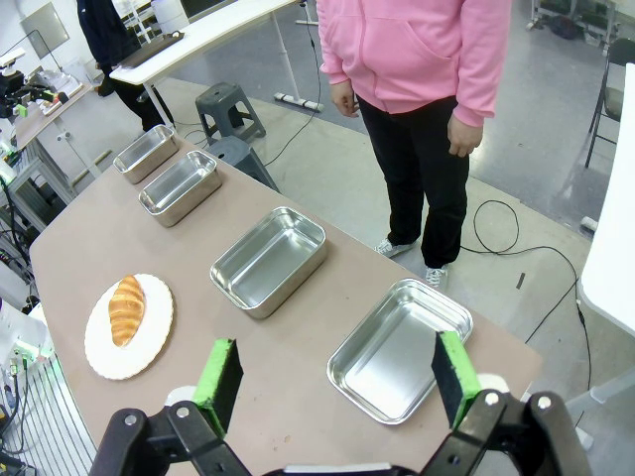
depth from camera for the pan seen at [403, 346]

48.6 centimetres

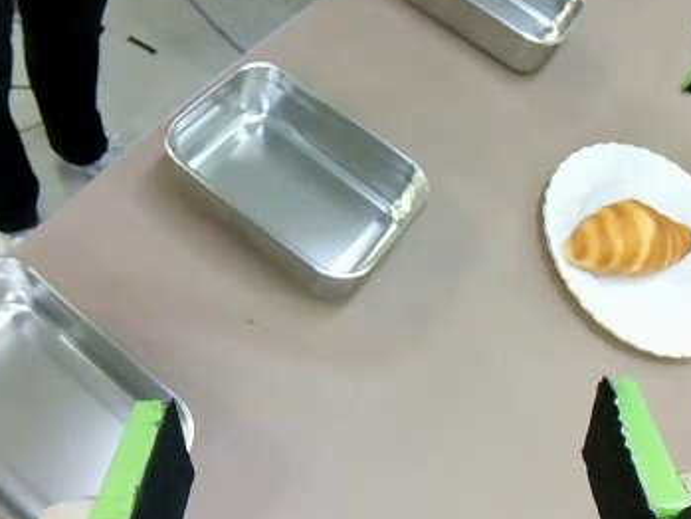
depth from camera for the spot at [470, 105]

67.2 centimetres

